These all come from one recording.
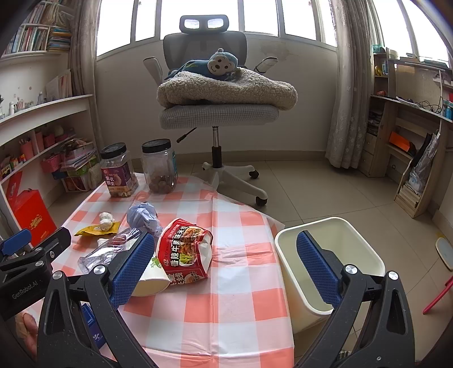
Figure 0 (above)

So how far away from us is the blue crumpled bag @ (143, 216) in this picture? 13.5 inches
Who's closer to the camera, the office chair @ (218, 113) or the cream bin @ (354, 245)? the cream bin
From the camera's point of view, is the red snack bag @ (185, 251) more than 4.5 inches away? yes
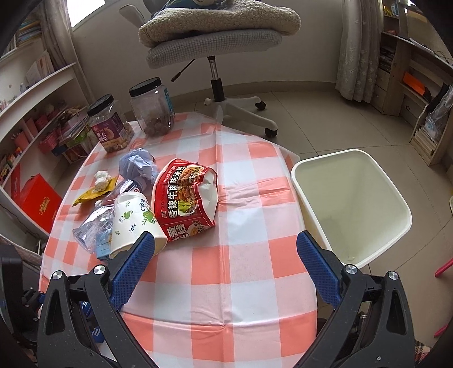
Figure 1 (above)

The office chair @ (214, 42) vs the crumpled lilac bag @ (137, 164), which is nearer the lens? the crumpled lilac bag
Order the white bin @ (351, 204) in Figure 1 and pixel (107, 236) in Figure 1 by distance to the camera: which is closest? pixel (107, 236) in Figure 1
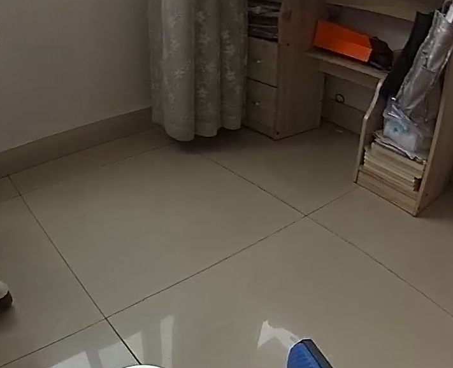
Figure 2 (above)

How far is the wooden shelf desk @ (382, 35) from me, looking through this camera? 51.0 inches
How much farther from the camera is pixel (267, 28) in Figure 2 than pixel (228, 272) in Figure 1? 43.1 inches
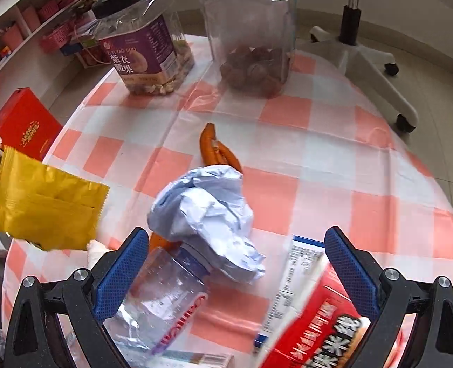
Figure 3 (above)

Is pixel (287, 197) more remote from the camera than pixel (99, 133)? no
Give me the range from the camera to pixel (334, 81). 9.8 inches
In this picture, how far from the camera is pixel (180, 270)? 5.5 inches
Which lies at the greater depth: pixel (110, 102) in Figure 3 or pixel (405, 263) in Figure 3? pixel (110, 102) in Figure 3
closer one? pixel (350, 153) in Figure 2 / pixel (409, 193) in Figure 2 pixel (409, 193) in Figure 2
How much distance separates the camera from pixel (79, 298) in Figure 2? 29.1 inches
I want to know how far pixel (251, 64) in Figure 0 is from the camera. 42.4 inches
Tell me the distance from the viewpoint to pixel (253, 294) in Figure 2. 31.2 inches
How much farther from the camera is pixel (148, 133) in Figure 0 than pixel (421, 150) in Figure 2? 8.9 inches
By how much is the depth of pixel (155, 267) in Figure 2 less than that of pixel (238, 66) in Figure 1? 8.2 inches
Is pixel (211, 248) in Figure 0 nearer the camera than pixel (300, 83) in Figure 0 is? yes
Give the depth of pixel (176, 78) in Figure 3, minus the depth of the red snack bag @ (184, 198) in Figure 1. 1.5 inches
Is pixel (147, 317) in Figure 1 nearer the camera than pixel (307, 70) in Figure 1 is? yes
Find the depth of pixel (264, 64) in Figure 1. 40.7 inches
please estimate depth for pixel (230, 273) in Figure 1 8.3 inches
